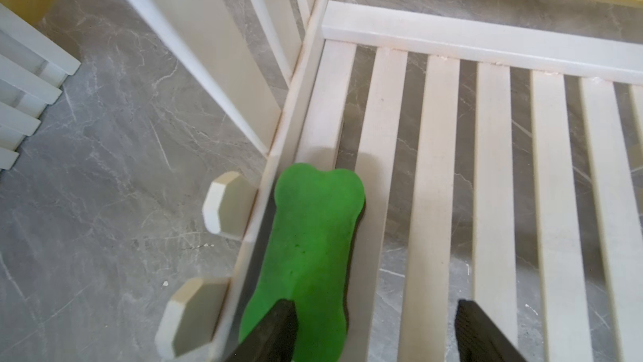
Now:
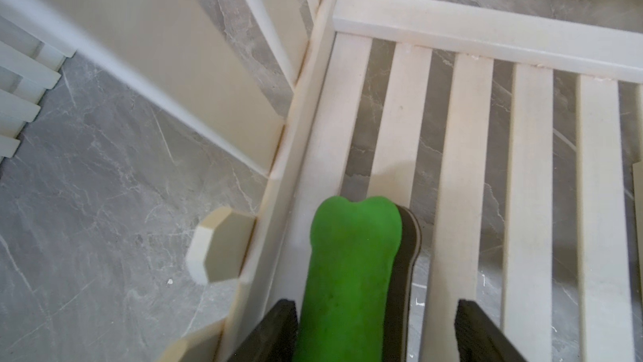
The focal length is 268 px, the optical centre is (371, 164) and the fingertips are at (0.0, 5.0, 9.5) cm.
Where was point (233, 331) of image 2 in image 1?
[238, 288]
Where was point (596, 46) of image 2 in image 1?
[543, 46]
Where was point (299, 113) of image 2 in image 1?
[294, 104]
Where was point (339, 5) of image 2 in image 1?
[327, 16]
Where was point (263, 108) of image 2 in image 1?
[261, 89]
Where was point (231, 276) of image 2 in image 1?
[238, 233]
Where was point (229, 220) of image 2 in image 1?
[237, 181]
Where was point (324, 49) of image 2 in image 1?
[314, 54]
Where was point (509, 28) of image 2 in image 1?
[471, 32]
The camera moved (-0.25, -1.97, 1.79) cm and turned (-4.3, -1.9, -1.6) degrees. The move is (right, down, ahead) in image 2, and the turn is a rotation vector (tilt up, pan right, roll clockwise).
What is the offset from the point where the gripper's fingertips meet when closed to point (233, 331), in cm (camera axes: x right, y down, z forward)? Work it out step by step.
Match in image 1: (238, 288)
Lens distortion: small
Without the rotation = (238, 288) rotated by (4.3, 1.9, 1.6) degrees = (250, 259)
Shift in y = 259 − 331 = -72 px
Pixels from centre = 259 − 164 = 95 px
Depth = (focal length × move down − pixels from centre × move ahead) / shift = (268 × (-1.97) − 95 × 1.79) / (-72) = (-527.96 − 170.05) / (-72) = -698.01 / (-72) = 9.7 cm
Right of the camera ≈ -5.0 cm
Down from the camera ≈ 5.7 cm
From the fingertips = (right, down, depth) − fingertips = (-5.0, 5.7, 9.7) − (0.0, 5.0, 9.5) = (-5.0, 0.7, 0.2) cm
Between the fingers? no
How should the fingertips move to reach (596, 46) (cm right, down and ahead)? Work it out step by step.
Match in image 1: (543, 46)
Lens distortion: small
Without the rotation = (543, 46) rotated by (4.3, 1.9, 1.6) degrees = (566, 23)
Shift in x = 566 − 596 = -30 px
Pixels from centre = 566 − 371 = 195 px
Depth = (focal length × move right − pixels from centre × move ahead) / shift = (268 × (-0.25) − 195 × 1.79) / (-30) = (-67 − 349.05) / (-30) = -416.05 / (-30) = 13.9 cm
Right of the camera ≈ 11.7 cm
Down from the camera ≈ -5.7 cm
From the fingertips = (right, down, depth) − fingertips = (11.7, -5.7, 13.9) − (0.0, 5.0, 9.5) = (11.7, -10.7, 4.4) cm
Between the fingers? no
